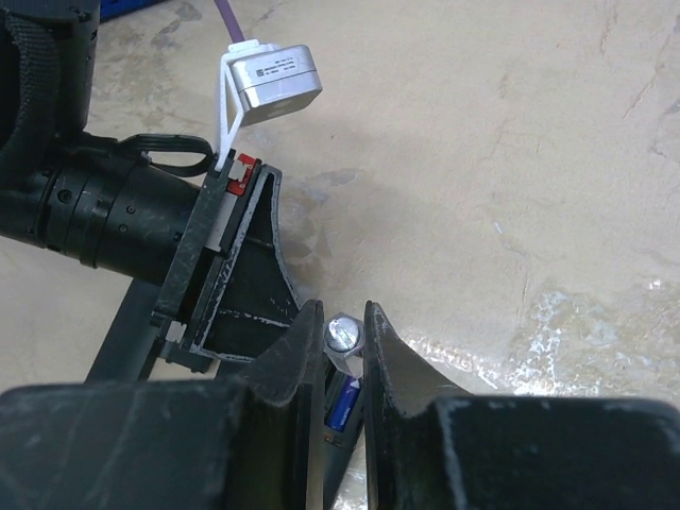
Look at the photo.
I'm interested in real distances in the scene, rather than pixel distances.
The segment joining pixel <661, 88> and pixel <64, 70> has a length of 35 centimeters.
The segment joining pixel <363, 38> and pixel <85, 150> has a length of 25 centimeters.
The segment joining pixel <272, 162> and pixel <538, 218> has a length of 19 centimeters.
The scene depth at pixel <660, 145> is 28 centimeters.
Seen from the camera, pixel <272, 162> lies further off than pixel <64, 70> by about 17 centimeters.
